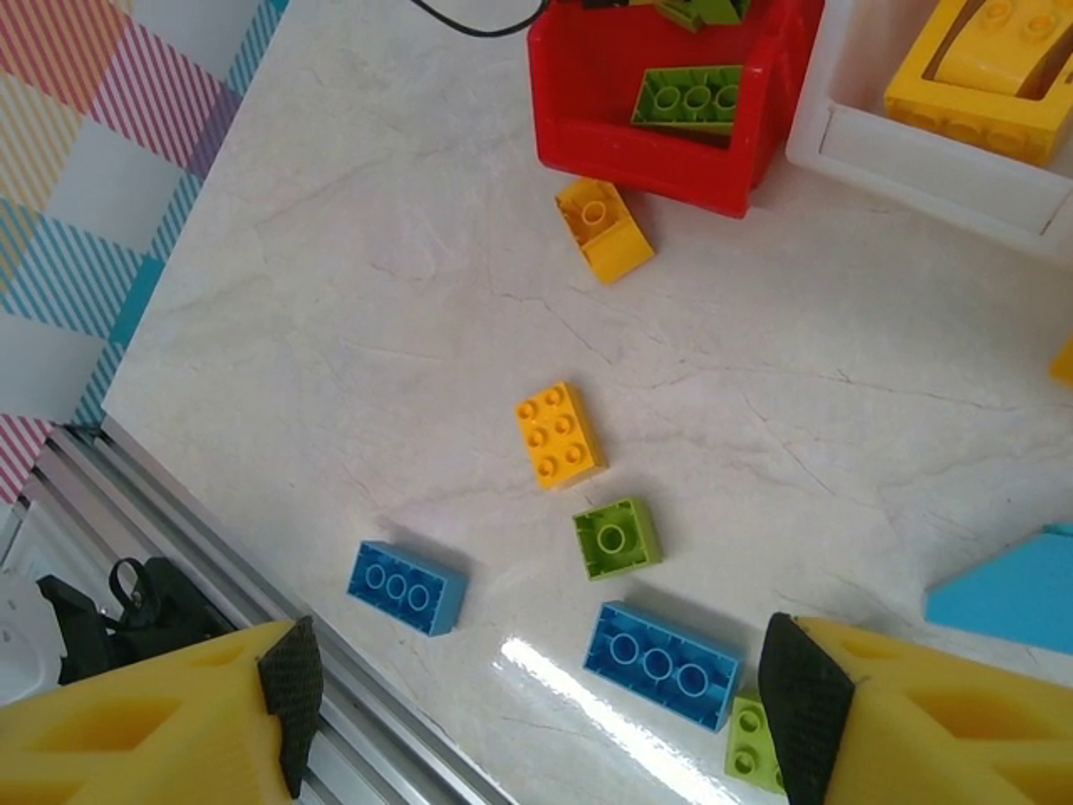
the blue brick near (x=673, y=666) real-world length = 2.6in
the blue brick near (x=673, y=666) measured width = 1.4in
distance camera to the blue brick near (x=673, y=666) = 11.2in
